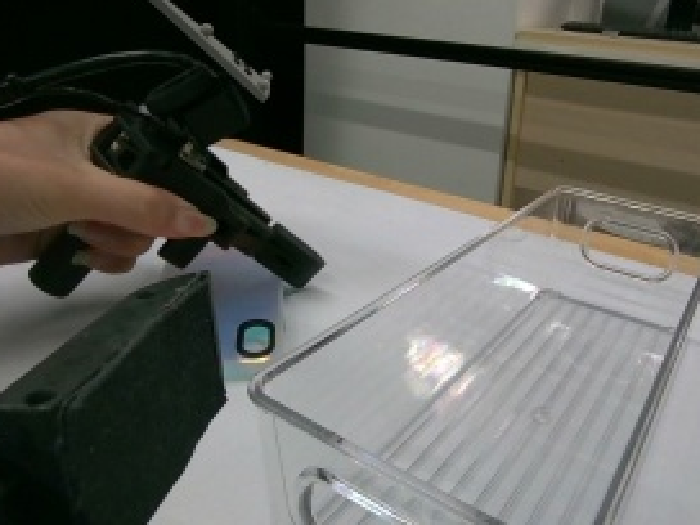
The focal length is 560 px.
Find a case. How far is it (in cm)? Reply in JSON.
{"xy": [461, 410], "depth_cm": 25.7}
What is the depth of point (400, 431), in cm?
24.1
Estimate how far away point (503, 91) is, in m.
1.522
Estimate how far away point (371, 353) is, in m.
0.203
